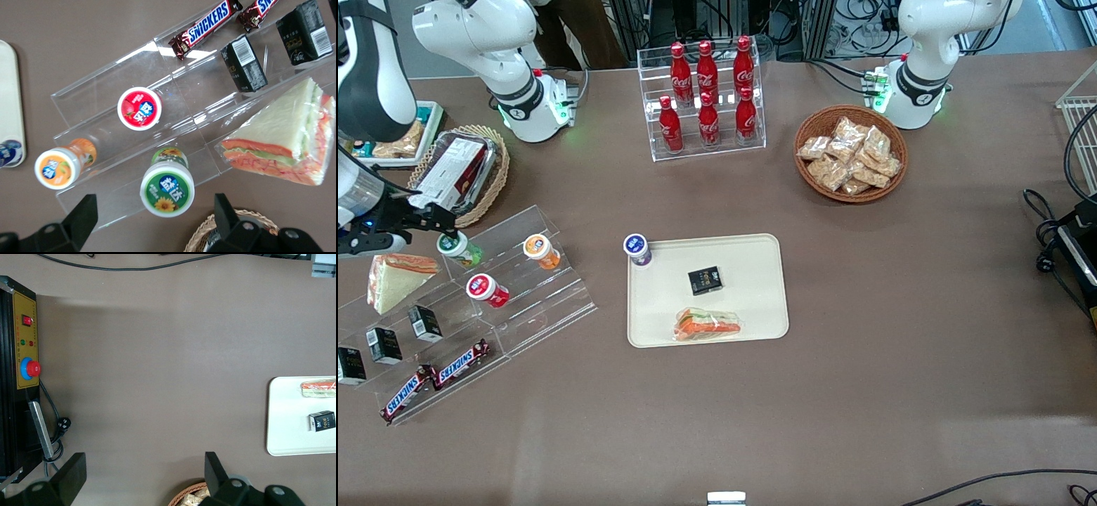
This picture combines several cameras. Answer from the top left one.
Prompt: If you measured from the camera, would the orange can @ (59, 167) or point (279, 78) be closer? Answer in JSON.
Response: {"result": "orange can @ (59, 167)"}

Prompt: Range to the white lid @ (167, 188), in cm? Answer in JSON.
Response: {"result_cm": 20.1}

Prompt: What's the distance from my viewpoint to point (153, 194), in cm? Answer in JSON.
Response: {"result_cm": 20.2}

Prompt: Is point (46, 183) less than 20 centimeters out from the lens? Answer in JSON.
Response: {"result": false}

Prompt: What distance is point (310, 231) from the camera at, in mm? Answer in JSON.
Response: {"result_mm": 449}

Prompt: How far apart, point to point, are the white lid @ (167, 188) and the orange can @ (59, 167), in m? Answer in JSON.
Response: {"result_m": 0.158}

